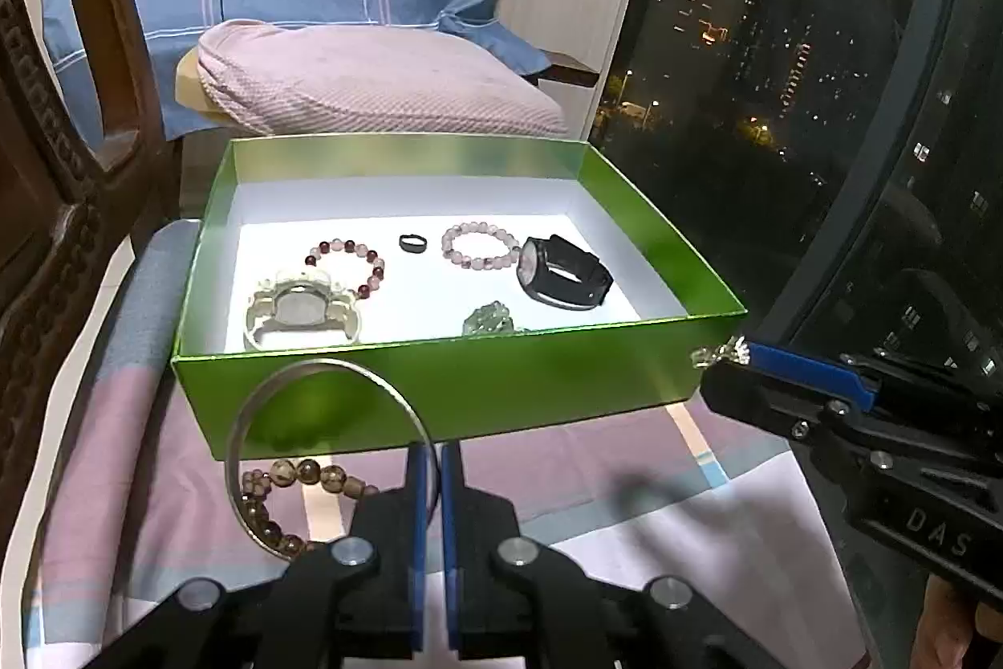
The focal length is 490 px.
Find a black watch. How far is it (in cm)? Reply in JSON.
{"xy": [587, 280], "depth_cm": 33.7}
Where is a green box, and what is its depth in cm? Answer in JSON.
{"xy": [502, 381], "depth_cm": 21.2}
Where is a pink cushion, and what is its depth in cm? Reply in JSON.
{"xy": [319, 77], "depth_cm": 38.9}
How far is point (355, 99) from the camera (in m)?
0.38
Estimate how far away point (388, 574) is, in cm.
7.8
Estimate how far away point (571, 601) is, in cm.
6.5
